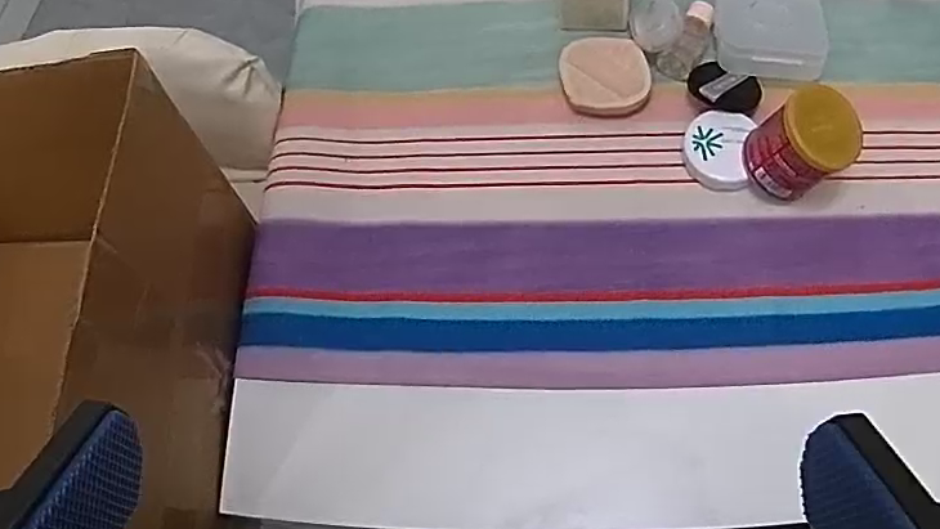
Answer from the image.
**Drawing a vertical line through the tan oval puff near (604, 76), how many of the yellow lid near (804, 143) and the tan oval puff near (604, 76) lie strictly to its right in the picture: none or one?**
One

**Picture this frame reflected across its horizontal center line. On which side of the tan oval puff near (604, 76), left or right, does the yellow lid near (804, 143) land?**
Right

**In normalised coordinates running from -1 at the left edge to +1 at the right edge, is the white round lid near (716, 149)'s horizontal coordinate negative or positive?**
Positive

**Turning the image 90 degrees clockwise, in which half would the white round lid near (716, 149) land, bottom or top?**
Bottom

